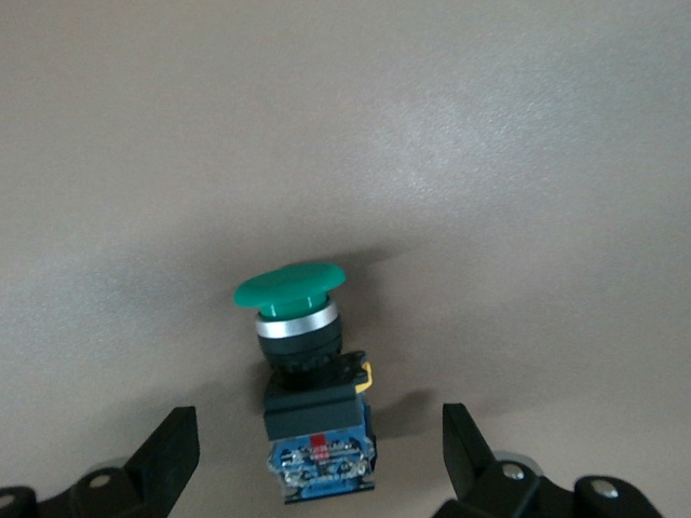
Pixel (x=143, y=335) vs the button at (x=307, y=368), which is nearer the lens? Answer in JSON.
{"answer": "button at (x=307, y=368)"}
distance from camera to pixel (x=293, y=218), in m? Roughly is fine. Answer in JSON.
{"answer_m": 0.16}
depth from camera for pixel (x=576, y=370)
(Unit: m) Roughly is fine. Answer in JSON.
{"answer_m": 0.17}
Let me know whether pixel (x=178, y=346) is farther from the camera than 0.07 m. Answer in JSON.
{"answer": true}
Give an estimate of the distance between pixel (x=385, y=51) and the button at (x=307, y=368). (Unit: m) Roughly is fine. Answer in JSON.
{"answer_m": 0.12}
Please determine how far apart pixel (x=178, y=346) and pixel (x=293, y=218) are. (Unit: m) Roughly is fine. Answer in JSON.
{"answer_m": 0.07}
